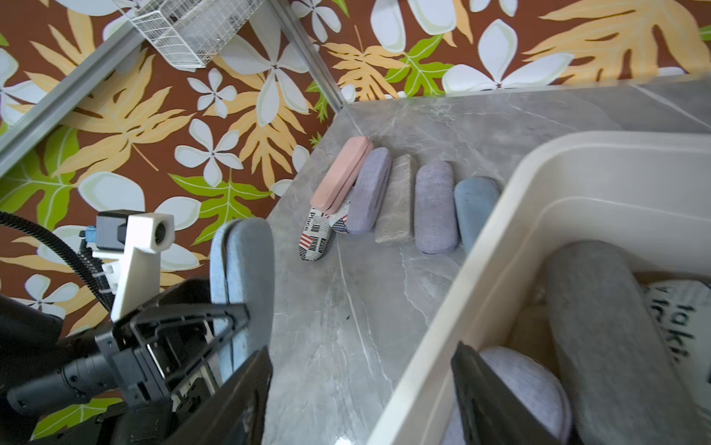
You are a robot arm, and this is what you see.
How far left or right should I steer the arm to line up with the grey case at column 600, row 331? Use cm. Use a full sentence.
Laterally, the grey case at column 600, row 331 lies away from the gripper tips by 17.2 centimeters right.

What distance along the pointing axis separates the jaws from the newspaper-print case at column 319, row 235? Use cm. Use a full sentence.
The forward distance from the fingertips along the gripper's axis to the newspaper-print case at column 319, row 235 is 36.7 centimeters.

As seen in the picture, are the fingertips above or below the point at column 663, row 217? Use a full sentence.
In the picture, the fingertips are below the point at column 663, row 217.

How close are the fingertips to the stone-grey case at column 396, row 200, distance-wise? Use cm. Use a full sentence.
From the end effector fingertips to the stone-grey case at column 396, row 200 it is 34.8 centimeters.

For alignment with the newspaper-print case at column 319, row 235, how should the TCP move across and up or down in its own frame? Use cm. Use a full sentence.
The alignment correction needed for the newspaper-print case at column 319, row 235 in the gripper's frame is 7.3 centimeters left and 15.5 centimeters down.

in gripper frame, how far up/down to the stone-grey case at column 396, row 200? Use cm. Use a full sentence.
The up/down move of the end effector in its own frame that lines it up with the stone-grey case at column 396, row 200 is 7.1 centimeters down.

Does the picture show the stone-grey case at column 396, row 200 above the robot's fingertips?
Yes.

